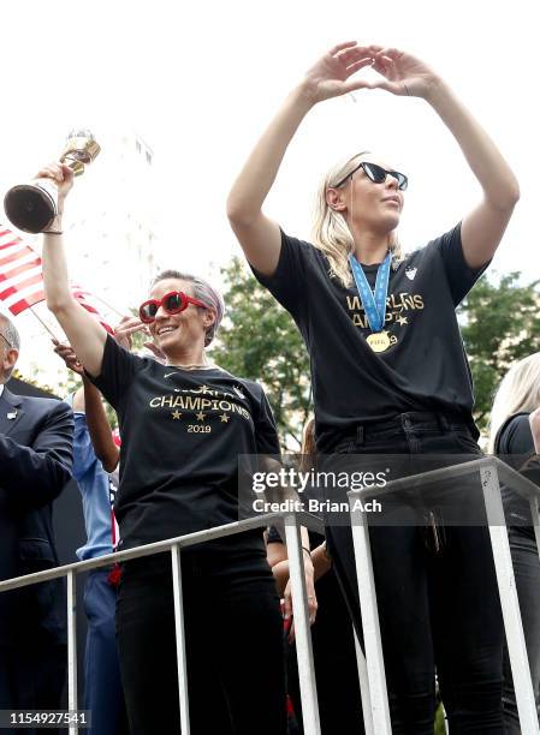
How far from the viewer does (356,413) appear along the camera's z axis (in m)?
2.52

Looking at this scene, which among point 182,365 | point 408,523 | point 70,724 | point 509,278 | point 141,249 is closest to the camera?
point 408,523

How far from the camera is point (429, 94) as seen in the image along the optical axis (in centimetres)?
258

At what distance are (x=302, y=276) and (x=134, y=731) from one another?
54.0 inches

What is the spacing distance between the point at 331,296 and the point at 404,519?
26.3 inches

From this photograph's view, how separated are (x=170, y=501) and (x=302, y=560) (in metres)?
0.54

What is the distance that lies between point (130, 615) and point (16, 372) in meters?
3.54

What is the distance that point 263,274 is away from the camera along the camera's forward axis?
274 cm

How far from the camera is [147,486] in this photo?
117 inches

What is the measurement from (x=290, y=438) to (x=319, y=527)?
601 inches

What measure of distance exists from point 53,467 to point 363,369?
4.89 ft

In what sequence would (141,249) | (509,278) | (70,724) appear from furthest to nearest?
1. (141,249)
2. (509,278)
3. (70,724)

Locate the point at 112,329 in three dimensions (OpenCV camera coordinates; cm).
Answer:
(-65, -16, 400)

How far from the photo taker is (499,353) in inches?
732

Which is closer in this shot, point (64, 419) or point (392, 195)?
point (392, 195)

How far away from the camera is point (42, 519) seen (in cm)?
366

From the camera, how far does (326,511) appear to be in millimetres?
2521

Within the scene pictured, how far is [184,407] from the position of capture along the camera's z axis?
3145mm

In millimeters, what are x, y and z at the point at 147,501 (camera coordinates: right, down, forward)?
(-372, 407, 2961)

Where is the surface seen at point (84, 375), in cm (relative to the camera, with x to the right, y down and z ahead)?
(-64, 3, 338)

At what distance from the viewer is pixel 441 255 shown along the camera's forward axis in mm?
2793

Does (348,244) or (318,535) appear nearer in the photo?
(348,244)
